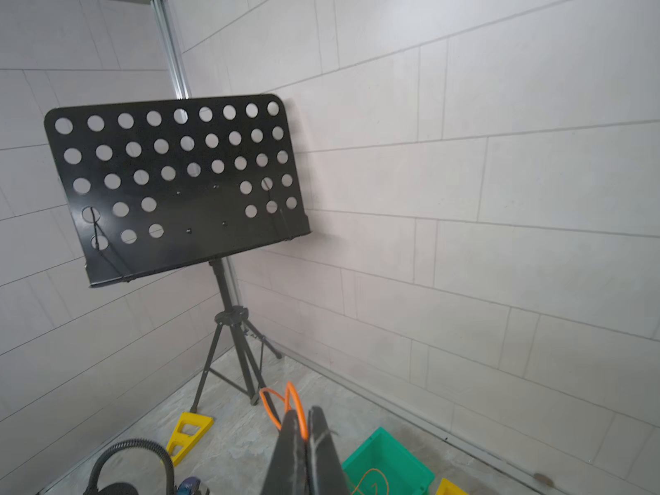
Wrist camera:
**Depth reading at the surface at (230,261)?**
94.3 cm

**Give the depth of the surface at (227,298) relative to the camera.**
60.0 cm

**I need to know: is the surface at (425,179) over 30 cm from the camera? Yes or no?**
yes

